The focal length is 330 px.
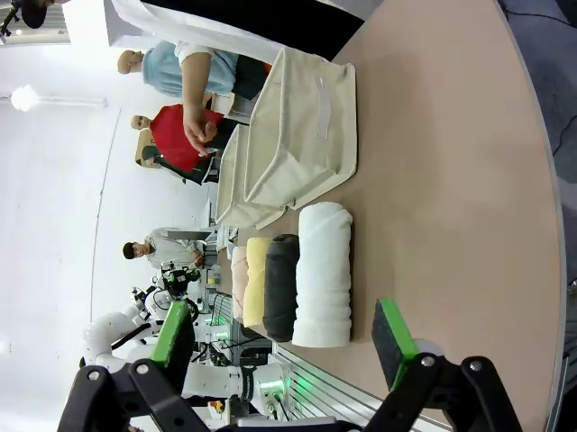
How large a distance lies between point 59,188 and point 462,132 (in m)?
4.911

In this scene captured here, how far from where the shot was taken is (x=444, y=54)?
0.328 meters

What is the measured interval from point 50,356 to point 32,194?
88.88 inches

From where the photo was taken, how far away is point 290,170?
1.639ft

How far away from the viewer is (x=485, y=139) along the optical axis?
275 millimetres

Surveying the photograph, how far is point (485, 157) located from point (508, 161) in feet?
0.095

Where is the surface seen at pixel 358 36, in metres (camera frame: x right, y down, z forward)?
(0.128, -0.342, 0.531)

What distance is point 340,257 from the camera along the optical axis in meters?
0.456

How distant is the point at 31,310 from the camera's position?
334.8cm

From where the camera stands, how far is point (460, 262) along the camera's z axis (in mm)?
294

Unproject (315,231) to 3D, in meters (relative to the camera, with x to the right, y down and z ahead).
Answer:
(0.036, 0.014, 0.460)

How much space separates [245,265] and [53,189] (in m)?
4.144

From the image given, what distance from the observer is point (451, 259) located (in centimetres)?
30.7

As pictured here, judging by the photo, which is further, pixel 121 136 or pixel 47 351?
pixel 121 136

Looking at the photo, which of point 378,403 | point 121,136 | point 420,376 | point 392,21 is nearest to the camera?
point 420,376

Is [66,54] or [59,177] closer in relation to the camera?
[66,54]

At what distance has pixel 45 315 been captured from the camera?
3.439m

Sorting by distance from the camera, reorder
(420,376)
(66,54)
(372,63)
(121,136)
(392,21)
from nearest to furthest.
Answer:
(420,376), (392,21), (372,63), (66,54), (121,136)

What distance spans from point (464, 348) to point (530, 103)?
0.237 metres

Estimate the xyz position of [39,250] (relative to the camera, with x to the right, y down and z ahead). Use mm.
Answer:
(-3402, 393, 3554)

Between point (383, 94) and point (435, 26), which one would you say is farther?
point (383, 94)

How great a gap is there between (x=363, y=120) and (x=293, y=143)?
0.125 m

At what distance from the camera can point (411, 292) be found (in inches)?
14.01
